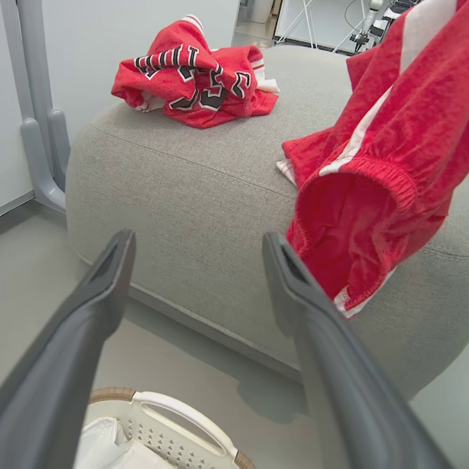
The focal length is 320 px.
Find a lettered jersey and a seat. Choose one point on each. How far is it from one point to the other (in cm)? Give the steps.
Lettered jersey: at (193, 81), depth ≈ 35.3 cm
Seat: at (195, 189), depth ≈ 34.8 cm
Offset in the image plane ≈ 12.1 cm
Depth offset = 35.3 - 34.8 = 0.5 cm
Distance = √(offset in the image plane² + depth offset²) = √(12.1² + 0.5²) = 12.1 cm
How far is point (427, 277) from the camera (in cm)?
28.6
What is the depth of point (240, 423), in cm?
41.5
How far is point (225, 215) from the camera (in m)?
0.338
